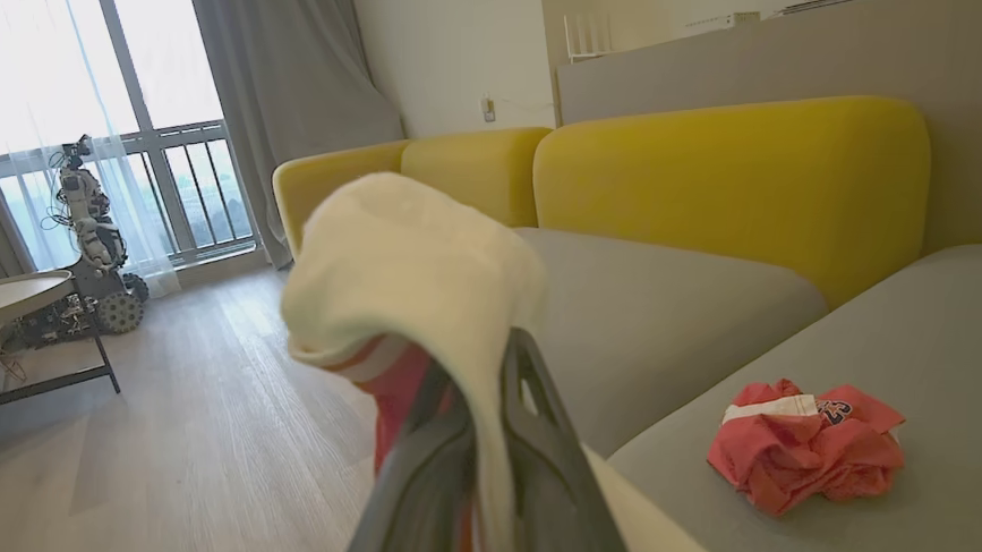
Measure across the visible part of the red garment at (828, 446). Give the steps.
Physical size ≈ 16.0 cm
Endpoints: (716, 470), (890, 434)
Size in the image = √((890 - 716)² + (470 - 434)²) = 178 px
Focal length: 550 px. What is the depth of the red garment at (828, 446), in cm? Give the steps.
Depth = focal length · physical size / size in the image = 550 · 16.0 / 178 = 49.4 cm
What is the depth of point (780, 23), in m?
1.375
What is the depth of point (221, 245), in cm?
359.1
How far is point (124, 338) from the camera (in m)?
2.650
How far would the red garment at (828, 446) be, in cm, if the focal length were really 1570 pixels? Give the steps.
Depth = focal length · physical size / size in the image = 1570 · 16.0 / 178 = 141.1 cm
